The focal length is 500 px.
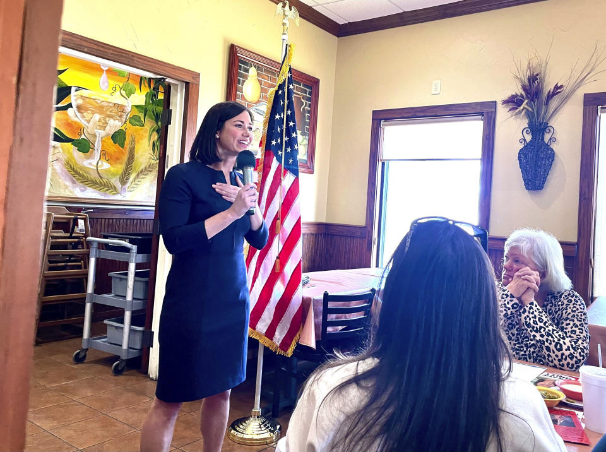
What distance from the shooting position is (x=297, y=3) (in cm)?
473

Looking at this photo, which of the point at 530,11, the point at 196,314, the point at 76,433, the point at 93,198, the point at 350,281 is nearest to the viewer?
the point at 196,314

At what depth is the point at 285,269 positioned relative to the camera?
285 centimetres

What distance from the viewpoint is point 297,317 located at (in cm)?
283

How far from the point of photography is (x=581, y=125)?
4.03 m

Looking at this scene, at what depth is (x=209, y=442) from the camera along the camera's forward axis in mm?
1965

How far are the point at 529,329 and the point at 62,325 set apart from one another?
15.2ft

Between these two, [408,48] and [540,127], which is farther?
[408,48]

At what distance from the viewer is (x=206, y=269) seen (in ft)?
5.94

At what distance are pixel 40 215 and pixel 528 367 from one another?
1571 mm

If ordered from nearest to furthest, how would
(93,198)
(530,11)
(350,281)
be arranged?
1. (350,281)
2. (530,11)
3. (93,198)

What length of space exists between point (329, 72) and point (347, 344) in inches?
130

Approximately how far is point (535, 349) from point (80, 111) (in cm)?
479

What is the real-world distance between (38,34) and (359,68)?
495cm

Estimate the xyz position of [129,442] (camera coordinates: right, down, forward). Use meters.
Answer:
(-0.91, 1.14, 2.62)

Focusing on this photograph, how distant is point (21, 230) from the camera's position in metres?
0.59

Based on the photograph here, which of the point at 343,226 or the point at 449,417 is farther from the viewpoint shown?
the point at 343,226

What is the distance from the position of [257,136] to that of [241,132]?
2437mm

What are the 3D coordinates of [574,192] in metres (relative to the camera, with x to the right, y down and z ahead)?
(2.20, -0.27, 4.06)

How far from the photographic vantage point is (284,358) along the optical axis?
319 centimetres

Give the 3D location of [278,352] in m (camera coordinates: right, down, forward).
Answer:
(-0.14, 0.71, 2.83)

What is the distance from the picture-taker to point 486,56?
4.48 m

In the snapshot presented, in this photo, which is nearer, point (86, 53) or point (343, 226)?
point (86, 53)
